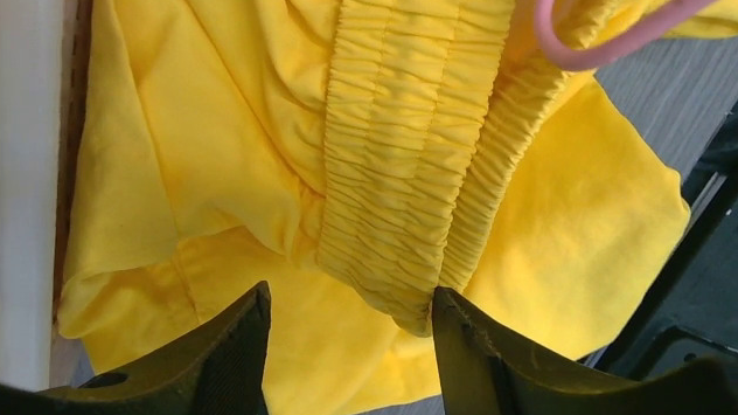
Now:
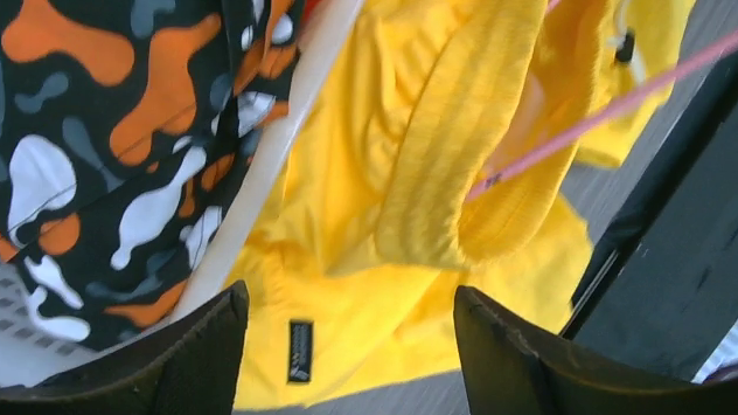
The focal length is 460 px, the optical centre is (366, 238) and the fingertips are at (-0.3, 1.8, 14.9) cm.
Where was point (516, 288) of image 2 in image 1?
[557, 282]
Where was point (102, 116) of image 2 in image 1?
out of view
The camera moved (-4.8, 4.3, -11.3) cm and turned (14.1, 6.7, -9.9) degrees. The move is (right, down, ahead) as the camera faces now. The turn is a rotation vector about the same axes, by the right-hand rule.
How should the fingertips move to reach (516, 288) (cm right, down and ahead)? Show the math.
Same point in image 1: (557, 282)
Lens distortion: small
Without the rotation = (557, 282) rotated by (-14.1, -6.7, 9.9) degrees = (486, 426)
Disparity in y = 426 − 288 = 138 px
Pixels from centre = 426 − 238 = 188 px
Depth = (focal length × move down − pixels from centre × move ahead) ÷ disparity = (460 × 4.3 − 188 × (-11.3)) ÷ 138 = (1978 − (-2124.4)) ÷ 138 = 4102.4 ÷ 138 = 29.7 cm
Right of the camera = (x − centre x) × depth ÷ focal length = (516 − 366) × 29.7 ÷ 460 = 9.7 cm
Down from the camera = (y − centre y) × depth ÷ focal length = (288 − 238) × 29.7 ÷ 460 = 3.2 cm
Offset = (right, down, depth) − fingertips = (9.7, 3.2, 29.7) − (-0.3, 1.8, 14.9) = (10.0, 1.4, 14.8) cm
If I closed now, would that point be between the fingertips? no
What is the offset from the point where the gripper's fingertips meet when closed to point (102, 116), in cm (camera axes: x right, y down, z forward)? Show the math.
Same point in image 1: out of view, so can't triangulate
Estimated depth ≈ 17.0 cm
Right of the camera ≈ -9.9 cm
Down from the camera ≈ -4.6 cm
Offset = (right, down, depth) − fingertips = (-9.9, -4.6, 17.0) − (-0.3, 1.8, 14.9) = (-9.6, -6.4, 2.1) cm
If I closed now, would that point be between the fingertips? no
